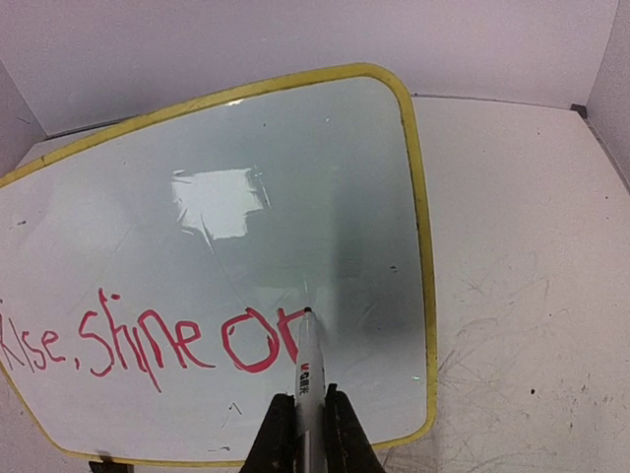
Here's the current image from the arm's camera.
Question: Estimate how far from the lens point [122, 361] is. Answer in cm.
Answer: Approximately 16.2 cm

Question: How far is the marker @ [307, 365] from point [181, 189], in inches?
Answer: Approximately 3.4 in

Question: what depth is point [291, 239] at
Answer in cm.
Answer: Approximately 14.3 cm

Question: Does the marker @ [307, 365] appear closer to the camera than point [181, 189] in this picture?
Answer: Yes

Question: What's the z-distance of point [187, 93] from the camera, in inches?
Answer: Approximately 21.7 in

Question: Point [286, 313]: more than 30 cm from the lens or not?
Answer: No

